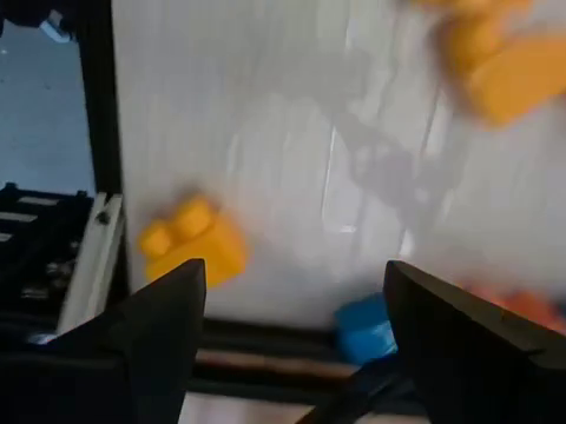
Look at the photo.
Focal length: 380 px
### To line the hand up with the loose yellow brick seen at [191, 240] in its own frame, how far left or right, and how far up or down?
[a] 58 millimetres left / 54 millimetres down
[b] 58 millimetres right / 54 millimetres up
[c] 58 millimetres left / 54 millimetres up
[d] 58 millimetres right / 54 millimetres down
[a]

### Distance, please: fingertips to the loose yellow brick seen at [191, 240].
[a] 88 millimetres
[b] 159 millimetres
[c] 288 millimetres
[b]

